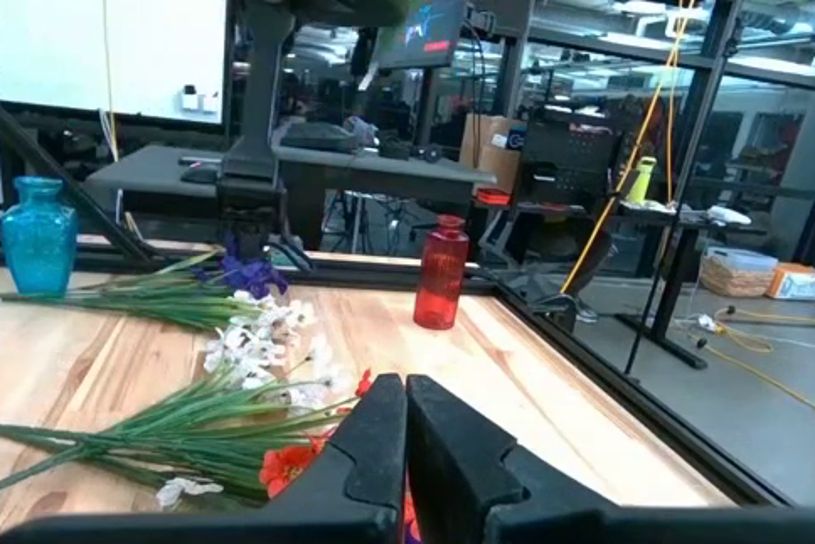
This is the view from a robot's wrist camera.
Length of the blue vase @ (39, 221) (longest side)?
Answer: The longest measurement of the blue vase @ (39, 221) is around 4.8 in.
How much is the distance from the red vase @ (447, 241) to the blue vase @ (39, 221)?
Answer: The 3D distance between the red vase @ (447, 241) and the blue vase @ (39, 221) comes to 17.3 in.
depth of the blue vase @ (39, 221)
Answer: The camera sees the blue vase @ (39, 221) at a depth of 22.1 in.
